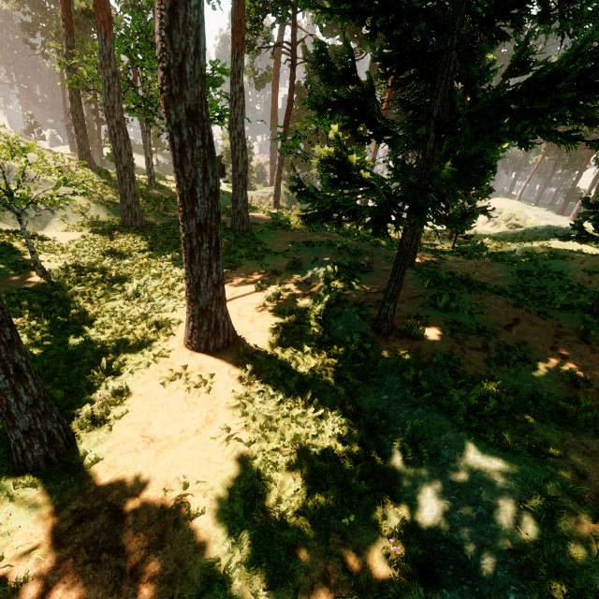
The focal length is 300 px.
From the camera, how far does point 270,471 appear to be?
198 inches

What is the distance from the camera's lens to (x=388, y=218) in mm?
4820

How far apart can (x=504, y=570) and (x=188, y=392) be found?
19.5 feet

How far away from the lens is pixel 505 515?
13.1 ft

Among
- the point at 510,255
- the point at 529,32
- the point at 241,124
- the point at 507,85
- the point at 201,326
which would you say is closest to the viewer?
the point at 529,32

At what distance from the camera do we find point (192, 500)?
4.62 m

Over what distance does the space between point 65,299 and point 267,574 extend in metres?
10.4

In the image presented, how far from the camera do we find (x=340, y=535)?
172 inches

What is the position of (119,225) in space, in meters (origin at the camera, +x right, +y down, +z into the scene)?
(-10.79, -4.46, 17.94)

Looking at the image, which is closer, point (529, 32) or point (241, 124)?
point (529, 32)

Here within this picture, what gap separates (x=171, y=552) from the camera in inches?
159

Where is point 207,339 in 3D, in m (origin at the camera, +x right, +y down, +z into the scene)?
(-2.42, 1.04, 7.87)

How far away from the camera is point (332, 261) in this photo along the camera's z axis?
1316cm

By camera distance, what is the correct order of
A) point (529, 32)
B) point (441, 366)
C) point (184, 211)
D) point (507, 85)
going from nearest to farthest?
1. point (529, 32)
2. point (507, 85)
3. point (184, 211)
4. point (441, 366)

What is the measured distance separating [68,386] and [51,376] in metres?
0.61

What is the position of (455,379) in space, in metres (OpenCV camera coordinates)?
(3.50, 1.80, 6.73)

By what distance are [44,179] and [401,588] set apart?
24884mm

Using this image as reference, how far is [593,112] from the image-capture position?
15.5ft

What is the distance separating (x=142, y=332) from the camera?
8617 mm

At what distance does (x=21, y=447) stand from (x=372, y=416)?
242 inches

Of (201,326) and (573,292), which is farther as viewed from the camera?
(573,292)

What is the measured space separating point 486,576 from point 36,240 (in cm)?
1894

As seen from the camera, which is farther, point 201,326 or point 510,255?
point 510,255
